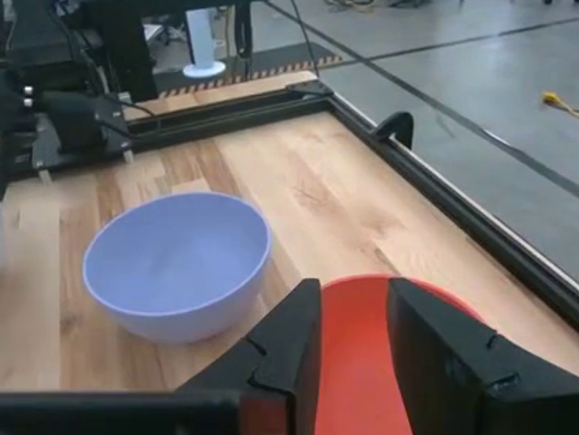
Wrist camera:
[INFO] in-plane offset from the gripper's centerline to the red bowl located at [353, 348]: Right: 24 mm; down: 167 mm.
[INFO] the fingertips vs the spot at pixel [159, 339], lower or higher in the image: Higher.
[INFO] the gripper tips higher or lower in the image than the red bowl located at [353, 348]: Higher.
